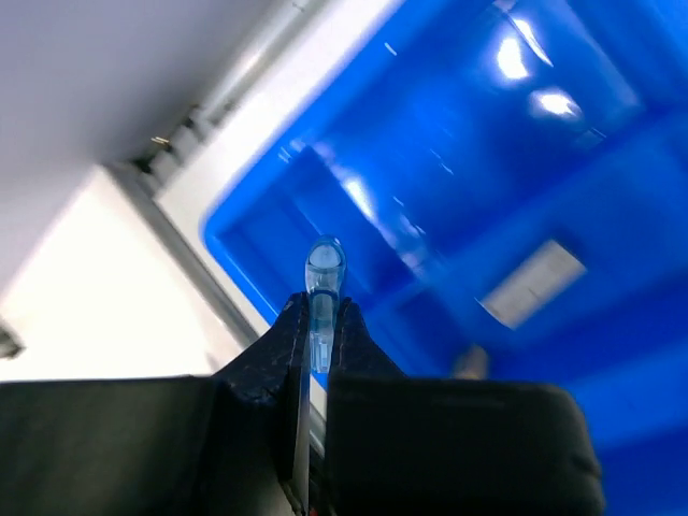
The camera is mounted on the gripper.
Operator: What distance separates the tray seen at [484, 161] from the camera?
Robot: About 22.4 cm
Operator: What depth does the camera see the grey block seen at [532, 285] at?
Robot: About 22.6 cm
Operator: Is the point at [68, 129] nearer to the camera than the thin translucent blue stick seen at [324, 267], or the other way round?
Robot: The thin translucent blue stick seen at [324, 267]
